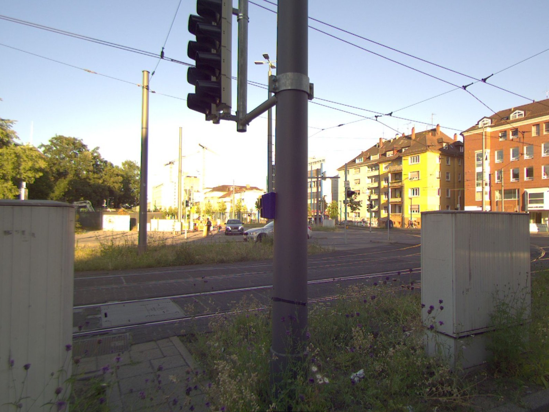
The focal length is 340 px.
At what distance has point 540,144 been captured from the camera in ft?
175

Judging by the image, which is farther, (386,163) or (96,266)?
(386,163)

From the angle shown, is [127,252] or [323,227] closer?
[127,252]

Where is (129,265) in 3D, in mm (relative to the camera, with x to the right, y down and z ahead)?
(-4025, 1595, 9504)

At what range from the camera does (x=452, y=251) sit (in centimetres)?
294

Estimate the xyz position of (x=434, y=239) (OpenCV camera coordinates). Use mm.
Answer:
(1484, 298, 3084)

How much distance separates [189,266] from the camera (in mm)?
9839

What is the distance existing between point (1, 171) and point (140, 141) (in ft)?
164

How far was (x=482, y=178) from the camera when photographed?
187 ft

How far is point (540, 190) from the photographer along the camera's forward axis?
4950 cm

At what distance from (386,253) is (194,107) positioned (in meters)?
10.9

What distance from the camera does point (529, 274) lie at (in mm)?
7899

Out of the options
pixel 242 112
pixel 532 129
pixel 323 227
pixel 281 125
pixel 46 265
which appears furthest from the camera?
pixel 532 129

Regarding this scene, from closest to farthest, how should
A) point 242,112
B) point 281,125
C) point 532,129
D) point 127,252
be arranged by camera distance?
point 281,125
point 242,112
point 127,252
point 532,129

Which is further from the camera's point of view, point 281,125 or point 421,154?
point 421,154

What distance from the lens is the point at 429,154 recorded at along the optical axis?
219ft

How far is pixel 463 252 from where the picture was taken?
9.82 feet

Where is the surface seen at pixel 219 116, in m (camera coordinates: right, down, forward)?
(-0.59, -0.92, 3.65)

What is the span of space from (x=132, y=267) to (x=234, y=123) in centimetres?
714

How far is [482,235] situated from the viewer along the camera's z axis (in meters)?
3.11

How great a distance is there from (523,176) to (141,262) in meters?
60.8

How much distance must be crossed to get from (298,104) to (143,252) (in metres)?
9.18

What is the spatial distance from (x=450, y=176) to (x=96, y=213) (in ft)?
215
